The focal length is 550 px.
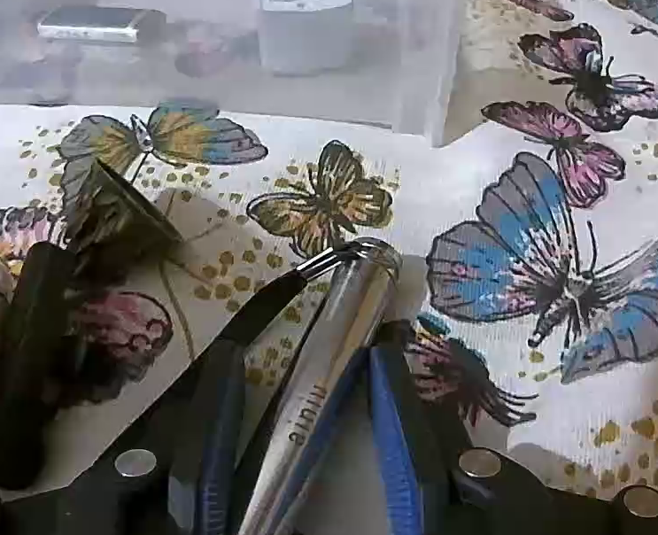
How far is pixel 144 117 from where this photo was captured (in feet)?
0.634

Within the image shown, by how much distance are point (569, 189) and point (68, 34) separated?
0.187 m

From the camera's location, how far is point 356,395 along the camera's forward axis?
126 millimetres

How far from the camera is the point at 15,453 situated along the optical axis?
10.2cm

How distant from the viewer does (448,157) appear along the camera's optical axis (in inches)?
7.06

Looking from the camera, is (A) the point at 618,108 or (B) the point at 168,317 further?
(A) the point at 618,108

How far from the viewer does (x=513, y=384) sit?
12.8 cm

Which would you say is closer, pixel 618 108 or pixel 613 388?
pixel 613 388

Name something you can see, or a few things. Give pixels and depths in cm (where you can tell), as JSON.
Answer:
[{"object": "white butterfly cloth", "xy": [627, 261], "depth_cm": 15.0}, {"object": "white plug adapter", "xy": [304, 31], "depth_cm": 16.3}, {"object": "silver metal tube", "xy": [317, 421], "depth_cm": 11.1}, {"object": "clear plastic box", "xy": [184, 13]}, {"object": "silver USB stick", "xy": [96, 27], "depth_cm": 16.9}, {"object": "black-handled brush", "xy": [34, 350], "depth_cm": 11.4}]

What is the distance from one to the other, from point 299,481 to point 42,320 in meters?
0.071

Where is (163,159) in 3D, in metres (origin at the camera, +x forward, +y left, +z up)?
(0.178, 0.056, 0.036)

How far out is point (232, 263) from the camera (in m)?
0.153

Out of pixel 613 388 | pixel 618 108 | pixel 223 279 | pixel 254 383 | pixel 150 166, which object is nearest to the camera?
pixel 613 388

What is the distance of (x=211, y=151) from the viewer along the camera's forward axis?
0.591 ft

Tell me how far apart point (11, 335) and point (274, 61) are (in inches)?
4.69

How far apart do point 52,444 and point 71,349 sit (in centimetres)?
2.5

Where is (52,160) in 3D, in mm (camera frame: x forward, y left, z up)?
(180, 101, 38)

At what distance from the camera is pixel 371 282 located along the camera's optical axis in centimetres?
13.2
